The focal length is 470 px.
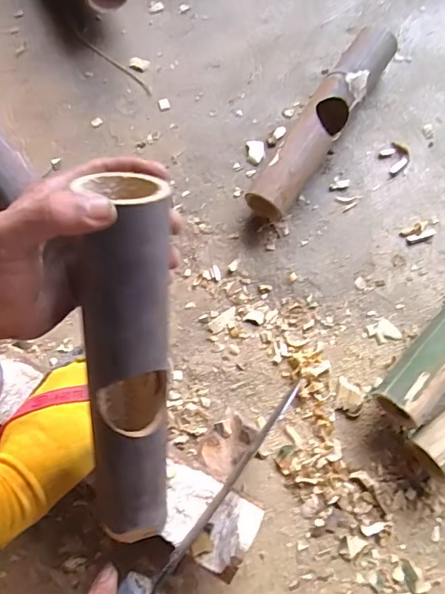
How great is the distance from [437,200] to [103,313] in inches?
17.83

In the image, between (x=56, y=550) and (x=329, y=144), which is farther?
(x=329, y=144)

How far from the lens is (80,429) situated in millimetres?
396

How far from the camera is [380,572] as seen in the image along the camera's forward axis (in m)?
0.47

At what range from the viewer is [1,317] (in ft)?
0.84

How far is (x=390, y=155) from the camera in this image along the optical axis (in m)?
0.57

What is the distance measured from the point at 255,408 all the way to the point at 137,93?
41.8cm

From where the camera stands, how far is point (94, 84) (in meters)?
0.61

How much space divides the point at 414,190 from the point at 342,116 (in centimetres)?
12.4

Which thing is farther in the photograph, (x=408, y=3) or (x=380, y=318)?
(x=408, y=3)

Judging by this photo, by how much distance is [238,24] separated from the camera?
24.07 inches

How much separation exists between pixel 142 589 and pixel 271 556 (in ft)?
0.51

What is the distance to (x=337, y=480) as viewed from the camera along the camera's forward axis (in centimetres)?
48.8

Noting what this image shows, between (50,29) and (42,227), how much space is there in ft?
1.71

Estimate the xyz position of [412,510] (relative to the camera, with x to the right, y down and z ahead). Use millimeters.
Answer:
(197, 222, 481)

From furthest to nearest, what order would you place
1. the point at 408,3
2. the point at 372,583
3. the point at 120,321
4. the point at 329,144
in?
1. the point at 408,3
2. the point at 329,144
3. the point at 372,583
4. the point at 120,321

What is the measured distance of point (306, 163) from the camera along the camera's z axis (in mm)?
531

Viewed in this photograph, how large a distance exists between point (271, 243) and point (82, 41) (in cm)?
36.6

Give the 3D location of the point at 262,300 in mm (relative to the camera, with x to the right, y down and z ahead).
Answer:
(47, 5, 544)

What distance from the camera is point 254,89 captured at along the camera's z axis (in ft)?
1.97

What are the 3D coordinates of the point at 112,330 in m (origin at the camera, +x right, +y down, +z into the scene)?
(-0.066, 0.020, 0.281)

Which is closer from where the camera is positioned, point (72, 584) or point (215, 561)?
point (215, 561)

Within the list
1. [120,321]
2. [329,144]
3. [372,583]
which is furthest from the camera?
[329,144]
